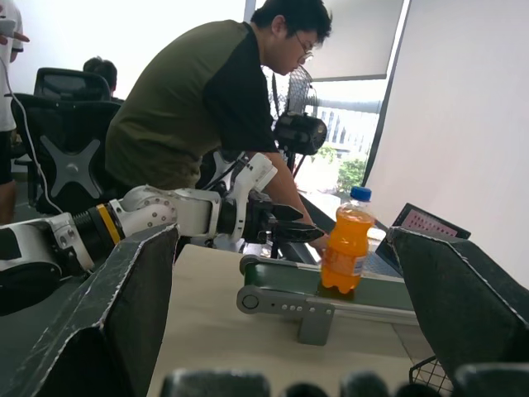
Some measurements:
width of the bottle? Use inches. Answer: 2.0
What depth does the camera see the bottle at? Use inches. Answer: 17.1
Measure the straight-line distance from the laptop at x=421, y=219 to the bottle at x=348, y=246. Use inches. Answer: 27.9
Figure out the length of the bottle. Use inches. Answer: 5.8
